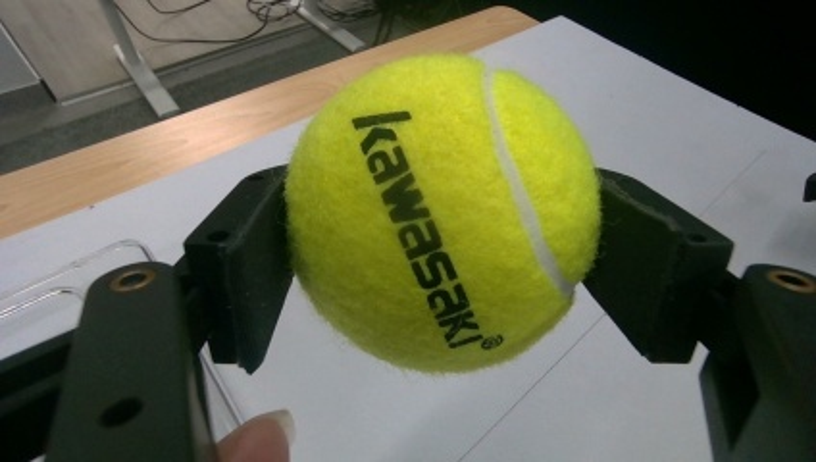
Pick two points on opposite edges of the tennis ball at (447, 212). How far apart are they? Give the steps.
True size ≈ 6.5 cm
Opposite edges: (290, 224), (597, 202)
Size in the image = √((597 - 290)² + (224 - 202)²) = 308 px
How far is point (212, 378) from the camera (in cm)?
23.8
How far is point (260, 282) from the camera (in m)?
0.09
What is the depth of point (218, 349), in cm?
8.3
